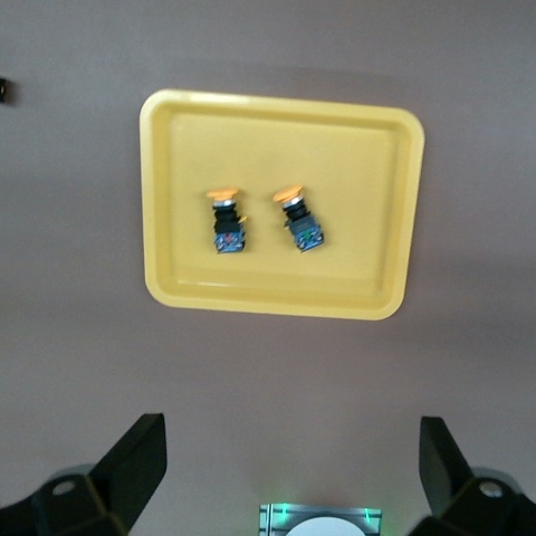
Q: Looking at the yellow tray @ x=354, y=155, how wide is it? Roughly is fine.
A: 334 millimeters
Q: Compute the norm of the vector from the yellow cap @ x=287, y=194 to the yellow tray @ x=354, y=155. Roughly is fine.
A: 98 millimeters
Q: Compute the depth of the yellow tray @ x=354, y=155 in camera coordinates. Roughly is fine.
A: 543 millimeters
